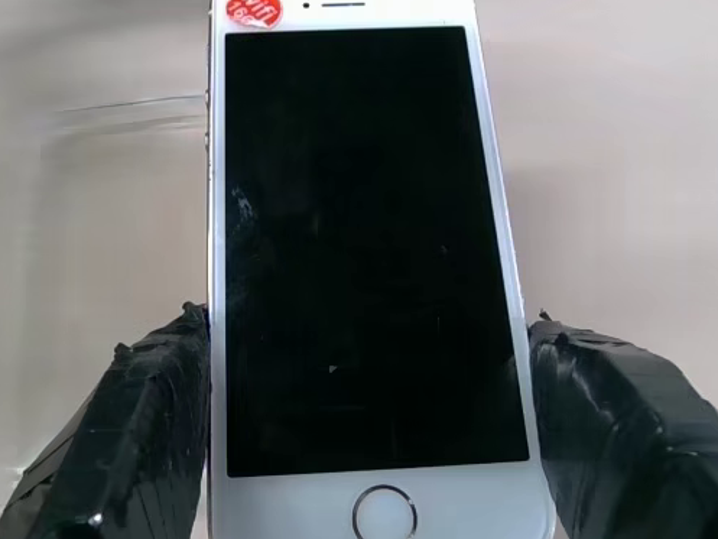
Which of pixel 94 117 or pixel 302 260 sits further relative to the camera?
pixel 94 117

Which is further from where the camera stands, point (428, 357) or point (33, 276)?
point (33, 276)

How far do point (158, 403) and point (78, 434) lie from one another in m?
0.010

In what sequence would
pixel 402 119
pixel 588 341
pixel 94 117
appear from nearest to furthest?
pixel 588 341 < pixel 402 119 < pixel 94 117

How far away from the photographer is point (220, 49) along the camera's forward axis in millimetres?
116

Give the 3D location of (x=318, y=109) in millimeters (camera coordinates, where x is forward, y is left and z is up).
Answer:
(111, 8, 31)

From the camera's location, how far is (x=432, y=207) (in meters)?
0.106

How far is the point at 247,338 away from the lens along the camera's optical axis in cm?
9.5

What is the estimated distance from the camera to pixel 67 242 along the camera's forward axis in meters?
0.150

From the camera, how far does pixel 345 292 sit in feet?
0.328

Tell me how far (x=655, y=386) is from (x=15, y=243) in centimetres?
15.3

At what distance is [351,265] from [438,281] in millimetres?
15

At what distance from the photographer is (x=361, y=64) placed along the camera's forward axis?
116 mm

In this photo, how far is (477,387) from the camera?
0.096m

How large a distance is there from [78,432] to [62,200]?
0.375 feet

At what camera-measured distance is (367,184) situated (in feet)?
0.350

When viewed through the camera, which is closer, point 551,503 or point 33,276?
point 551,503

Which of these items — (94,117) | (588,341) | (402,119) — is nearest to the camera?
(588,341)

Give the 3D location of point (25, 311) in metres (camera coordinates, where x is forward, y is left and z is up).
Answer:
(0.140, 0.087, -0.011)

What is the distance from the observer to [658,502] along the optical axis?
64 mm

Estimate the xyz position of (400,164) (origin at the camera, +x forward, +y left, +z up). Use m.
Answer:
(0.109, -0.008, 0.020)

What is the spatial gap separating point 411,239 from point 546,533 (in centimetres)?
5.3

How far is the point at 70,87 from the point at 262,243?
112 mm
